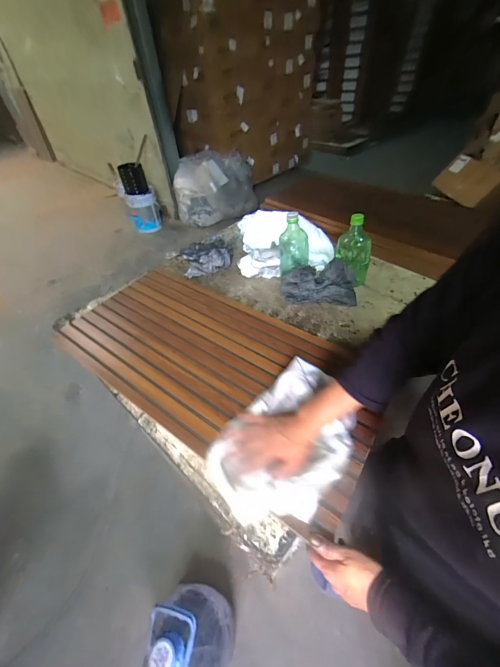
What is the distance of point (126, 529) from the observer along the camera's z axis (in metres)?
1.166

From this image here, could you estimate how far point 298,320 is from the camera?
725 mm

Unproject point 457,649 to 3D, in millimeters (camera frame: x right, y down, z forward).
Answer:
(203, 308, 267)

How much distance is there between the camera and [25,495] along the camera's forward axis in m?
1.202

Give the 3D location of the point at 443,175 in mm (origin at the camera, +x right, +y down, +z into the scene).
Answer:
(1549, -1261, 2192)

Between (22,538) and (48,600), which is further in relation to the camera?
(22,538)

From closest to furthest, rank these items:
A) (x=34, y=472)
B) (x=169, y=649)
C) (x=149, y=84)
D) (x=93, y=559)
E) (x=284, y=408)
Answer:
1. (x=284, y=408)
2. (x=169, y=649)
3. (x=93, y=559)
4. (x=34, y=472)
5. (x=149, y=84)

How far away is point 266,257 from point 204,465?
592 mm

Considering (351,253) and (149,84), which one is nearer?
(351,253)

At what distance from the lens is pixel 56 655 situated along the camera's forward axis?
2.933 ft

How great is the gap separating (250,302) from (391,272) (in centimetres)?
46.9

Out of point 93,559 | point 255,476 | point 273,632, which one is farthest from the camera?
point 93,559

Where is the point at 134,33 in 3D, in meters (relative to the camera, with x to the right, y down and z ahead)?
(-0.728, -1.896, 1.735)

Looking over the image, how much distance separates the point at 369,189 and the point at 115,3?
5.891 ft

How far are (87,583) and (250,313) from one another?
3.853 ft

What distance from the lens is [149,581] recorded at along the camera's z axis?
1016 mm

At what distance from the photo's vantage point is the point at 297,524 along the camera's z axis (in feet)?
1.342

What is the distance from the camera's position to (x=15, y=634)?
908mm

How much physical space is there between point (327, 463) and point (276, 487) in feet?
0.303

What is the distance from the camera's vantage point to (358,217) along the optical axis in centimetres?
70.8

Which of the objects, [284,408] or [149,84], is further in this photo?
[149,84]

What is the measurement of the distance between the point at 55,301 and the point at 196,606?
2.034 meters

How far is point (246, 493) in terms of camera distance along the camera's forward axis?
44.1 centimetres
